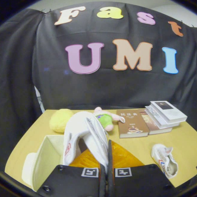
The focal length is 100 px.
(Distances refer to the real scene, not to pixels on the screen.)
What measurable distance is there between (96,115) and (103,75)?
0.441 m

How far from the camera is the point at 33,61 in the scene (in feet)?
2.315

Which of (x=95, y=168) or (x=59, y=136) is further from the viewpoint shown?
(x=59, y=136)

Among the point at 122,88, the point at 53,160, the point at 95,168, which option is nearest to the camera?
the point at 95,168

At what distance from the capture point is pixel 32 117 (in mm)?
728

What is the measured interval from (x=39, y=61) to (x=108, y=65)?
638 millimetres

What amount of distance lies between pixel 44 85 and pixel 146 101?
100.1 centimetres

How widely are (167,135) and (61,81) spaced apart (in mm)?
943

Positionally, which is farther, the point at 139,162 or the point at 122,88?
the point at 122,88

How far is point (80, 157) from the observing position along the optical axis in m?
0.090

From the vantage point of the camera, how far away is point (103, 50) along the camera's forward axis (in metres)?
0.716

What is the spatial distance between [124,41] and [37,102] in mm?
1018

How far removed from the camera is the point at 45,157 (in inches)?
8.97

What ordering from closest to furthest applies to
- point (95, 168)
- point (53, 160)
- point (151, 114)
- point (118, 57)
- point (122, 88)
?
point (95, 168) < point (53, 160) < point (151, 114) < point (118, 57) < point (122, 88)

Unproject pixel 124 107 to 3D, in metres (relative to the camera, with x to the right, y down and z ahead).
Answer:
(0.255, 0.102, 0.927)

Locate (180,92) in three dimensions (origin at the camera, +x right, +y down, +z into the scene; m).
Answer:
(0.885, -0.093, 0.784)

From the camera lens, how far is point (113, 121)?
0.625m

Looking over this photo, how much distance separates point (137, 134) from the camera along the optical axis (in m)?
0.463

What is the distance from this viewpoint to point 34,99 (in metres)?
0.784

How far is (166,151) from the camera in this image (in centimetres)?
28.0

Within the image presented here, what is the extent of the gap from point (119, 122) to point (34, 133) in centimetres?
58.5

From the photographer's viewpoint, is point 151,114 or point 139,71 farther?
point 139,71

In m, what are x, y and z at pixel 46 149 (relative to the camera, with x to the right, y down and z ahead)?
(-0.183, 0.193, 0.255)
